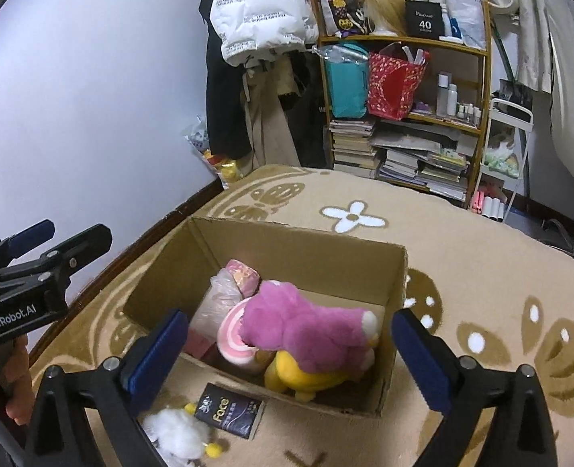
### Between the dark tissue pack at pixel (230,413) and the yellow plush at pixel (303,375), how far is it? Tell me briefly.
Somewhere around 9.3 centimeters.

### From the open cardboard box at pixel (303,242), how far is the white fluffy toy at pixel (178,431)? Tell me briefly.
I get 23.1 centimeters.

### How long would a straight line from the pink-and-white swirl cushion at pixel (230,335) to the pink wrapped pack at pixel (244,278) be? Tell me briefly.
roughly 8.7 centimeters

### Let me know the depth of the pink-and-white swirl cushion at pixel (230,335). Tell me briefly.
22.8 centimeters or so.

